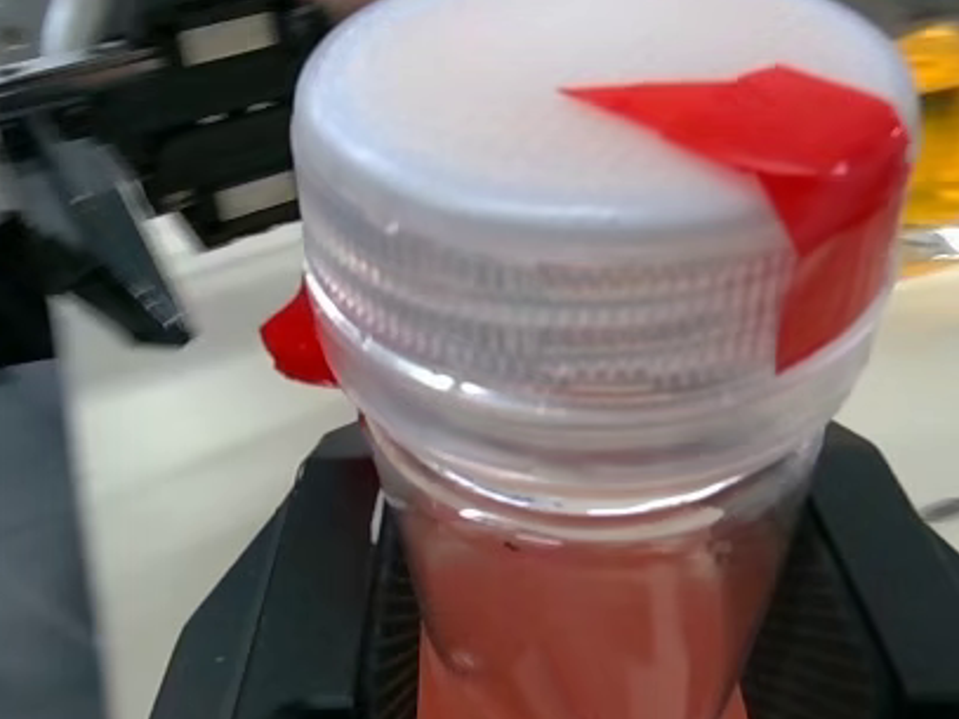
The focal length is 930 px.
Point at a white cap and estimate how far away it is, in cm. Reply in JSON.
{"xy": [498, 364], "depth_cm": 5.5}
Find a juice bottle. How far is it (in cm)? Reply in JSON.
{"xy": [571, 458], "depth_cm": 5.7}
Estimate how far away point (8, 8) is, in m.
0.258
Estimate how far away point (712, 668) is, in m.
0.073
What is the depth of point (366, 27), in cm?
6.9
